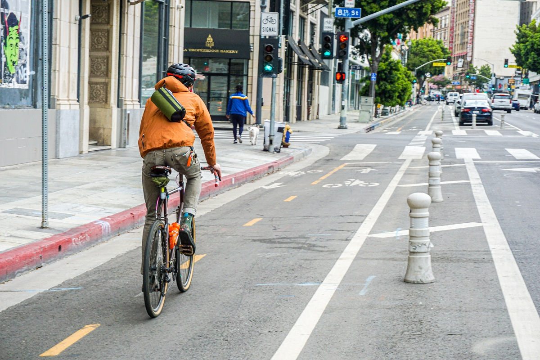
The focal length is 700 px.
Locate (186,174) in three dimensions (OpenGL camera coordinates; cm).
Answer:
(-68, 4, -568)

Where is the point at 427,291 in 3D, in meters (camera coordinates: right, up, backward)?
(1.37, -0.97, -6.06)

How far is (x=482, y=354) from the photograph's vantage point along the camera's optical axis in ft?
14.8

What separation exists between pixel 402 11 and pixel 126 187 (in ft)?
128

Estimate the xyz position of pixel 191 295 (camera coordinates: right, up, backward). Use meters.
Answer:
(-0.68, -1.00, -6.04)

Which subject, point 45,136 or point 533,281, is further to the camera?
point 45,136

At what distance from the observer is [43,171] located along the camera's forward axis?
316 inches

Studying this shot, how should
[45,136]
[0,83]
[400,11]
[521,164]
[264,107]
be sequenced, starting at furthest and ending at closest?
1. [400,11]
2. [264,107]
3. [521,164]
4. [0,83]
5. [45,136]

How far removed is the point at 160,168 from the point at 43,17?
3.64 meters

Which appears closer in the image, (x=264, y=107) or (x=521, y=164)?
(x=521, y=164)

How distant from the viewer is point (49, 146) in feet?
49.3

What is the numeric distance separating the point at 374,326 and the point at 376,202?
255 inches

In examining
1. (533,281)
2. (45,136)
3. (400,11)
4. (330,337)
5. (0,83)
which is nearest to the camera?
(330,337)

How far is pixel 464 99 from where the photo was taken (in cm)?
4384

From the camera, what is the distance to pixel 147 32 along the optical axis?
799 inches

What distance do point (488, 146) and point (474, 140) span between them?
3536 millimetres

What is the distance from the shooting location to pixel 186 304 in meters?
5.77

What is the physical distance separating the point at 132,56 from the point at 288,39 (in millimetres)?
18312

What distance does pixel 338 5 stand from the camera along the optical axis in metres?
48.7

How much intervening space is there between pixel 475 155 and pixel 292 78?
21.1m

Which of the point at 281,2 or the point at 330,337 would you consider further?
the point at 281,2

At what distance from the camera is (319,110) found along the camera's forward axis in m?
50.9

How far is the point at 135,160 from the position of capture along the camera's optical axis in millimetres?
16047
